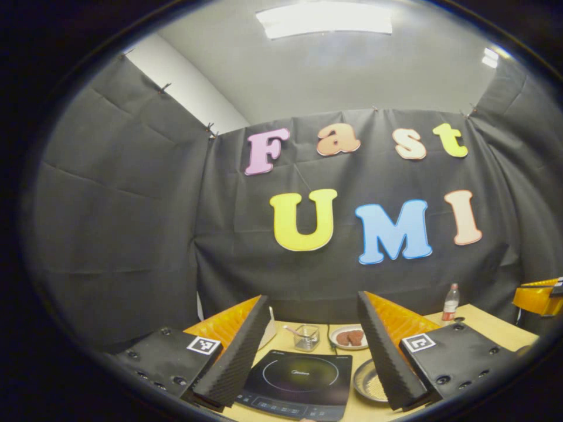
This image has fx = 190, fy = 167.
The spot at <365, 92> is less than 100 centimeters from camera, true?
No
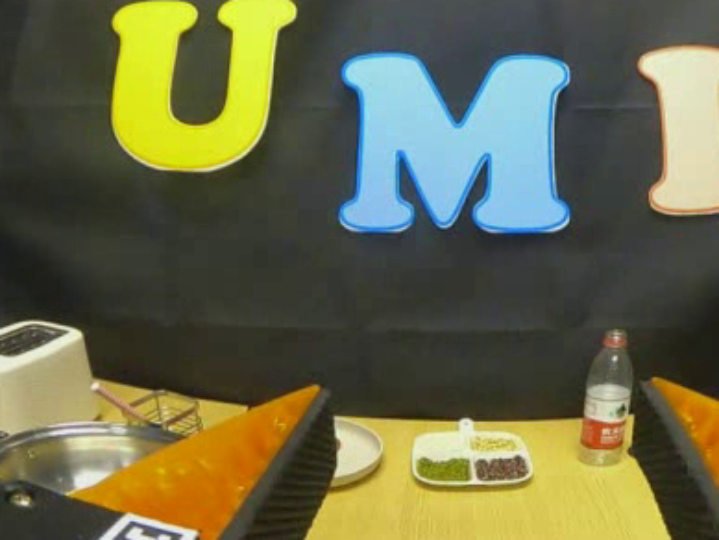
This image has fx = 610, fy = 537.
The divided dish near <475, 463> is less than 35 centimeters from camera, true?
No
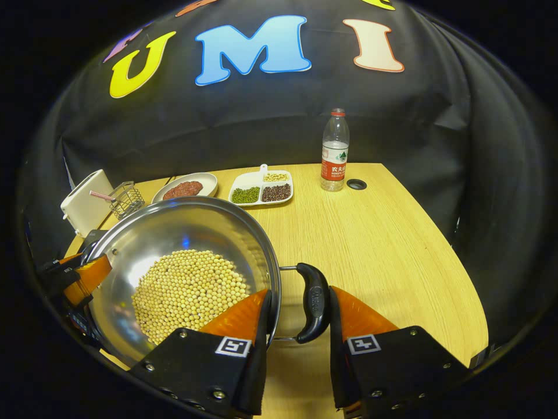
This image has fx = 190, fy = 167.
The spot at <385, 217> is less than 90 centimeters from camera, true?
Yes
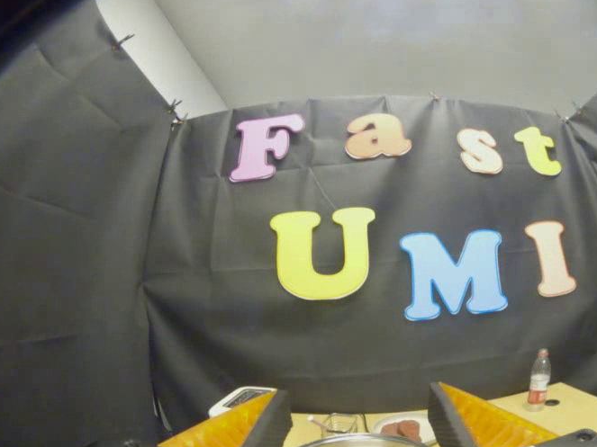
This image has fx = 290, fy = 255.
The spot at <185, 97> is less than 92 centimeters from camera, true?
No
